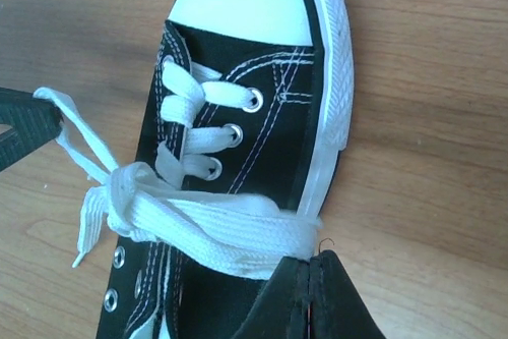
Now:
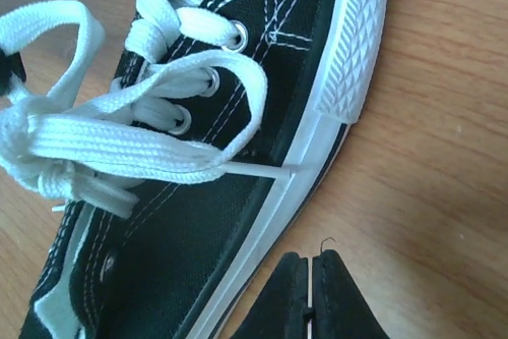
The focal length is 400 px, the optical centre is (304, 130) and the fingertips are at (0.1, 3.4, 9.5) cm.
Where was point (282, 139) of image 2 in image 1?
[301, 172]
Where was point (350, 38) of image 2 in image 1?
[337, 90]
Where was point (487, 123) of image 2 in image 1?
[436, 135]
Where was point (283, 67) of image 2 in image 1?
[294, 118]
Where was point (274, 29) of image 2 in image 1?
[283, 90]
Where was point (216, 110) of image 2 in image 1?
[243, 155]
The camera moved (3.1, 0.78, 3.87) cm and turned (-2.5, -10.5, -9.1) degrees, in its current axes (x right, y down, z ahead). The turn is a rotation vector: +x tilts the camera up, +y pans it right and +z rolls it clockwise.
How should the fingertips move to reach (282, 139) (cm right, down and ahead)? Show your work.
Match in image 1: (301, 172)
Lens distortion: small
Corrected for the turn = (301, 172) rotated by (2.5, 10.5, 9.1) degrees = (369, 160)
Disparity in x = 369 - 282 = 87 px
Pixels from centre = 369 - 304 = 65 px
Depth = (focal length × move right - pixels from centre × move ahead) / disparity = (400 × 3.1 - 65 × 3.87) / 87 = (1240 - 251.55) / 87 = 988.45 / 87 = 11.4 cm
Right of the camera = (x - centre x) × depth / focal length = (282 - 304) × 11.4 / 400 = -0.6 cm
Down from the camera = (y - centre y) × depth / focal length = (139 - 130) × 11.4 / 400 = 0.3 cm
Offset = (right, down, depth) - fingertips = (-0.6, 0.3, 11.4) - (0.1, 3.4, 9.5) = (-0.7, -3.1, 1.9) cm
Between the fingers? no
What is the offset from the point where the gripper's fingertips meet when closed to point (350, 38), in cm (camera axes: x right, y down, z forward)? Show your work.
Match in image 1: (337, 90)
Lens distortion: small
Corrected for the turn = (337, 90) rotated by (2.5, 10.5, 9.1) degrees = (421, 83)
Disparity in x = 421 - 350 = 71 px
Pixels from centre = 421 - 304 = 117 px
Depth = (focal length × move right - pixels from centre × move ahead) / disparity = (400 × 3.1 - 117 × 3.87) / 71 = (1240 - 452.79) / 71 = 787.21 / 71 = 11.1 cm
Right of the camera = (x - centre x) × depth / focal length = (350 - 304) × 11.1 / 400 = 1.3 cm
Down from the camera = (y - centre y) × depth / focal length = (38 - 130) × 11.1 / 400 = -2.6 cm
Offset = (right, down, depth) - fingertips = (1.3, -2.6, 11.1) - (0.1, 3.4, 9.5) = (1.2, -6.0, 1.6) cm
Between the fingers? no
